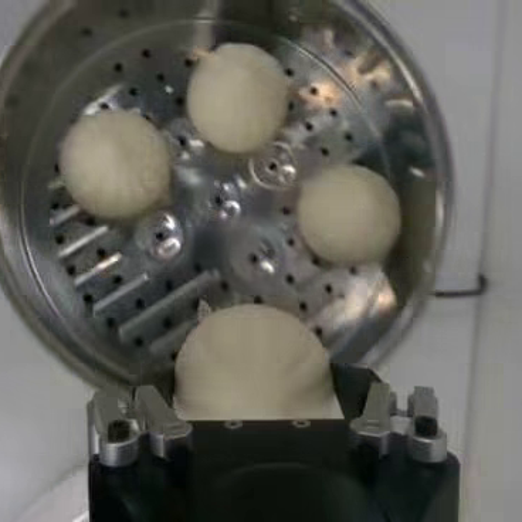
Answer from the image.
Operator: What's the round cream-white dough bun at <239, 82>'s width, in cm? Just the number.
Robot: 7.0
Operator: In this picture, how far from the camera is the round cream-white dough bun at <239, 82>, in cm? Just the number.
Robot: 31.6
